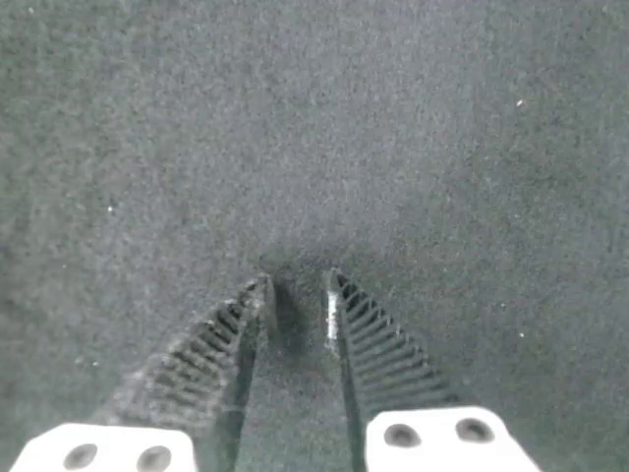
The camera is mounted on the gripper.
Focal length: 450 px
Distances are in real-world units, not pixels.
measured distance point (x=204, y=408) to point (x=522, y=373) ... 10.1cm
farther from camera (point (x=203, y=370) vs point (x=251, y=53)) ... point (x=251, y=53)
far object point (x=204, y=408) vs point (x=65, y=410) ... point (x=65, y=410)
